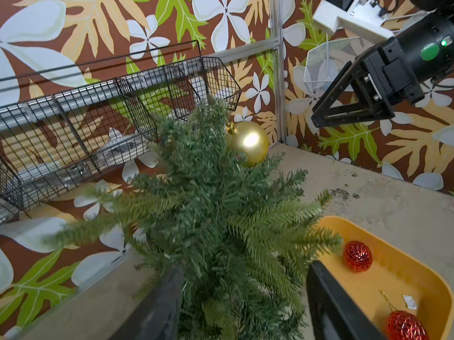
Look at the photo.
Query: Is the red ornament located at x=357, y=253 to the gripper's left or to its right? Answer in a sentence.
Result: Compared with the jaws, the red ornament located at x=357, y=253 is off to the right.
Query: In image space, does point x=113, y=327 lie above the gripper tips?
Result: Nope.
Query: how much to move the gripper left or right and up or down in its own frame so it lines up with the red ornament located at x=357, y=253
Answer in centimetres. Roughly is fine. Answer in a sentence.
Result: The sideways and vertical offset from the gripper's axis to the red ornament located at x=357, y=253 is 22cm right and 28cm down.
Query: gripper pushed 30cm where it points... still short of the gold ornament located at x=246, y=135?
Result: Nope
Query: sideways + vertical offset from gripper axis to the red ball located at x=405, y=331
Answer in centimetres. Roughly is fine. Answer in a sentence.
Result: To center the red ball located at x=405, y=331 on the tool axis, the gripper moves 24cm right and 29cm down.
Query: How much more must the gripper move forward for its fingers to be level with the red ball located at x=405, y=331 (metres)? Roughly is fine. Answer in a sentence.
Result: Along the gripper's pointing direction, the red ball located at x=405, y=331 lies ahead of the fingertips by 0.11m.
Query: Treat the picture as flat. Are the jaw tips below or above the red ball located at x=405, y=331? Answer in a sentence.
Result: The jaw tips appear above the red ball located at x=405, y=331 in the picture.
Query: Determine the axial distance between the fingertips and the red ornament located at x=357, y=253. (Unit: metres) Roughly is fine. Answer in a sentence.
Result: Moving straight along its axis, the tool tip reaches the level of the red ornament located at x=357, y=253 after 0.24m.
